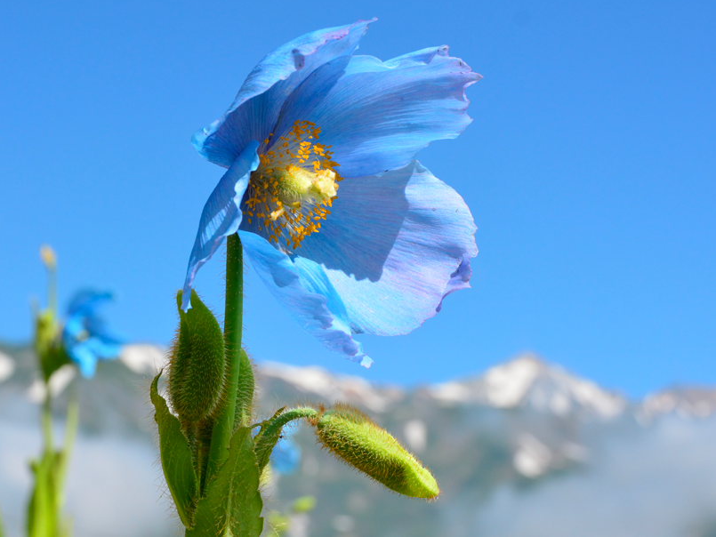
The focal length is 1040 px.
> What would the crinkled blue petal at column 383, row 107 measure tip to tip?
Roughly 5.2 cm.
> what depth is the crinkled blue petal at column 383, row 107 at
Roughly 25.7 cm.
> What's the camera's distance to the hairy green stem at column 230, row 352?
Roughly 22.1 cm.
